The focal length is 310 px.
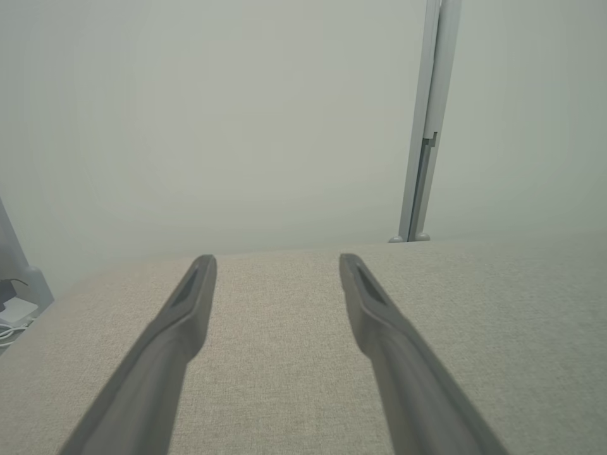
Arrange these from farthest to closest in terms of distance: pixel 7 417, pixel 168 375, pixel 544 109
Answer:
pixel 544 109, pixel 7 417, pixel 168 375

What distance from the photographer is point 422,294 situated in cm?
37.6

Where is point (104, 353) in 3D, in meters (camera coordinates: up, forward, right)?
(-0.131, 0.298, -0.206)

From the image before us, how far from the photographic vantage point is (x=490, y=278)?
1.349 feet

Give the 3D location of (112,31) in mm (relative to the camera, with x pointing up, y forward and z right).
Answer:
(376, 568, -362)

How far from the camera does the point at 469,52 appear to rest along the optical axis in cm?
69.4

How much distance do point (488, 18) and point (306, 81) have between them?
40.4 cm

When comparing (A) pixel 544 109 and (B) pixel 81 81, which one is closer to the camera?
(B) pixel 81 81

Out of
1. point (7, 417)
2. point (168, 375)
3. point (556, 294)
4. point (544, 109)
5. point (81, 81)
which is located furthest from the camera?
point (544, 109)

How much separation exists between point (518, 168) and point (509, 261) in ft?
1.556

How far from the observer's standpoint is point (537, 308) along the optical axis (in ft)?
1.156

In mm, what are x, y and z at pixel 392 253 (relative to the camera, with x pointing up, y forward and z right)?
(-42, 491, 139)

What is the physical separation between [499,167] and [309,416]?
802 millimetres

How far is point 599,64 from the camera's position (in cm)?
72.7

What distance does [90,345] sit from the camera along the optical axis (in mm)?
312

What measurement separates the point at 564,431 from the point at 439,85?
685 mm

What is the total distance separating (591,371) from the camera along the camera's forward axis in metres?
0.274

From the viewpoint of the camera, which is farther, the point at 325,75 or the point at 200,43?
the point at 325,75

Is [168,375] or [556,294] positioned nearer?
[168,375]

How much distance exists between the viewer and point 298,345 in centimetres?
30.2

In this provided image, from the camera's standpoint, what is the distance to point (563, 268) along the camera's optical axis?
0.439m

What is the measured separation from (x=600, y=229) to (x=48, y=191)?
1.447m

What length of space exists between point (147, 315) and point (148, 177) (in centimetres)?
42.6
